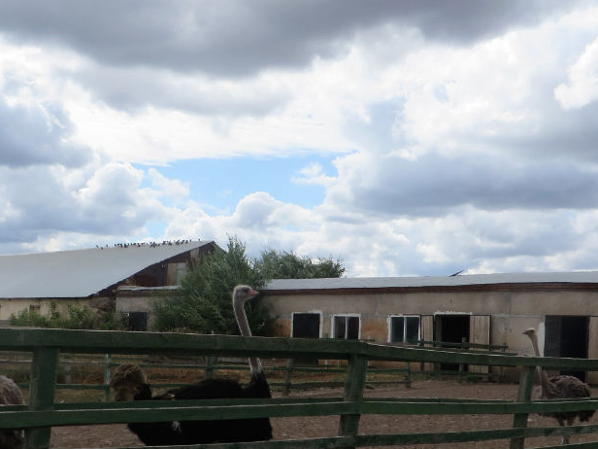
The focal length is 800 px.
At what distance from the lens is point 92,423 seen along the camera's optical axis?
3859 millimetres

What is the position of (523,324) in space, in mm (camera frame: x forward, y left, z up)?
(23025, -6293, -2855)

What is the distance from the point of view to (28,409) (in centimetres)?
356

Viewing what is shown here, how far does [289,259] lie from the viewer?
38790 millimetres

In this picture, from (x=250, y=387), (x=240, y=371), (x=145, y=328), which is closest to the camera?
(x=250, y=387)

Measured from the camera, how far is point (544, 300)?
23.0 metres

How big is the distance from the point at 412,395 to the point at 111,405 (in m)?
14.8

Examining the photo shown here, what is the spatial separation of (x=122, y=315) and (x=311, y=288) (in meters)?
8.34

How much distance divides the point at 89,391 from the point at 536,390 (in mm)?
7899

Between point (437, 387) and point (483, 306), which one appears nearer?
point (437, 387)

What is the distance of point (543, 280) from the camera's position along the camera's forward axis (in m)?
24.0

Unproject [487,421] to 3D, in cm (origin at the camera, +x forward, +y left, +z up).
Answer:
(1337, -313, -329)

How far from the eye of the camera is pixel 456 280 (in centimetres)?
2518

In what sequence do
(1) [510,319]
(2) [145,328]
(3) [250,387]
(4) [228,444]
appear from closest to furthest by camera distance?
(4) [228,444] < (3) [250,387] < (1) [510,319] < (2) [145,328]

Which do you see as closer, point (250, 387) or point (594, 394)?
point (250, 387)

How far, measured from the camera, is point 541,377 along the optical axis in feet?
33.3

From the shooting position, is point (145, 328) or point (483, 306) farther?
point (145, 328)

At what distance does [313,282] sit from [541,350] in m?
8.75

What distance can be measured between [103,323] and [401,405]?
2382 cm

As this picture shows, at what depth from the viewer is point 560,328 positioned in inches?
904

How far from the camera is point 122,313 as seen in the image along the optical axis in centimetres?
3069

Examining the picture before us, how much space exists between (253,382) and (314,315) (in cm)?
2091

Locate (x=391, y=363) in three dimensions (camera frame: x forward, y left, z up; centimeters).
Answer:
(2391, -275, -419)
